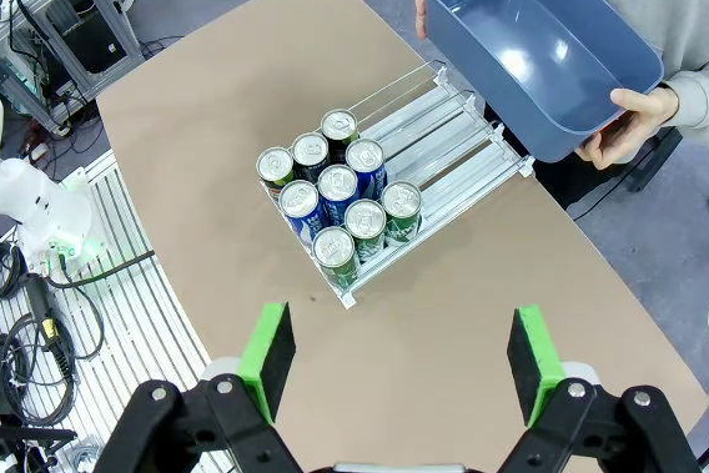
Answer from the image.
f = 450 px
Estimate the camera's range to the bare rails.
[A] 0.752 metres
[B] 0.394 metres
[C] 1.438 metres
[A]
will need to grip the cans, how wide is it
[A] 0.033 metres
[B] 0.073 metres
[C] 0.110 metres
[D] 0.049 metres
[D]
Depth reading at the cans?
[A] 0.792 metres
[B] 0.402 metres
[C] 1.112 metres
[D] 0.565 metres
[D]
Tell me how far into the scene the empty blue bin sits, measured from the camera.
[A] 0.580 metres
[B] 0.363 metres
[A]
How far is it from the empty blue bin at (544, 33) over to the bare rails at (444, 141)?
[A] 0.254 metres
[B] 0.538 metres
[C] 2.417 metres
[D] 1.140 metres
[A]
